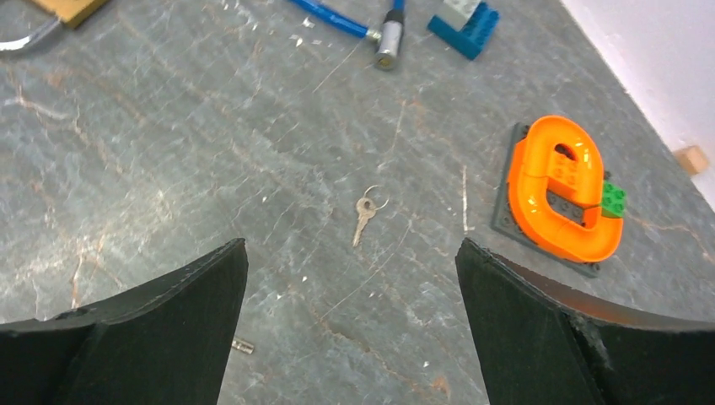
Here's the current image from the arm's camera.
Operator: Does the small key at x=366, y=206 sit on the left-hand side of the gripper in this picture?
A) No
B) Yes
Robot: A
Operator: Find the distance between the small key at x=366, y=206 and the camera.
A) 1.488 metres
B) 0.692 metres
C) 0.321 metres
D) 0.149 metres
Robot: C
